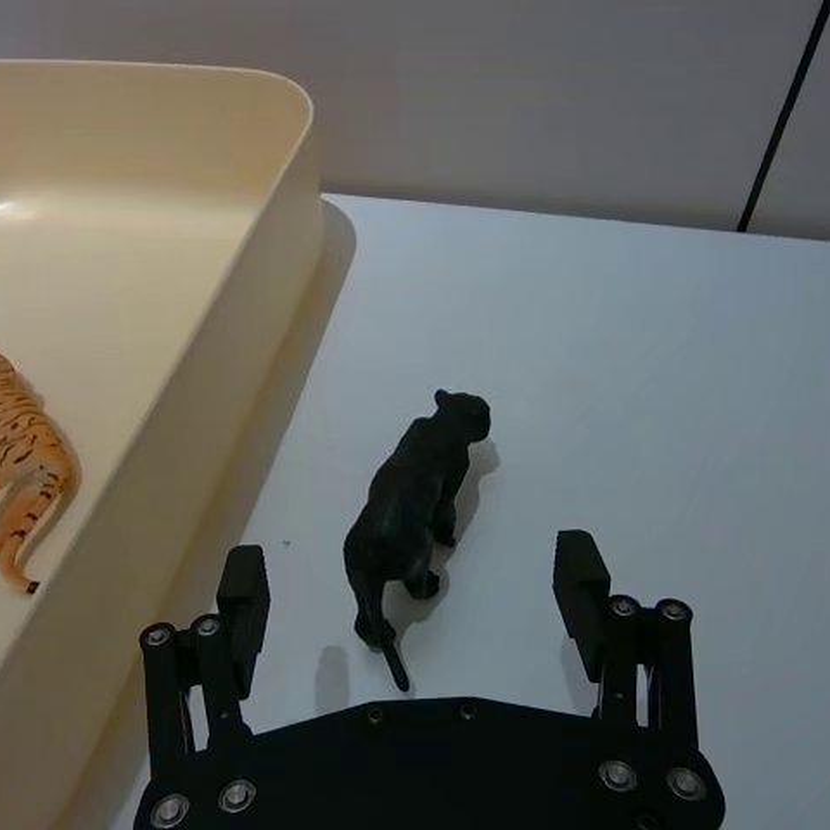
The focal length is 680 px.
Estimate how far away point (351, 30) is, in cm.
32.3
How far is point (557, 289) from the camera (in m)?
0.33
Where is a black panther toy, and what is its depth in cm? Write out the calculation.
Location: (415, 495)
Opposite edges: (367, 645), (447, 393)
Size in the image = sqrt((447 - 367)^2 + (645 - 393)^2) = 264 px
True size: about 9.0 cm
Distance from the camera = focal length * true size / size in the image = 680 * 9.0 / 264 = 23.2 cm
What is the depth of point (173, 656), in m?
0.14
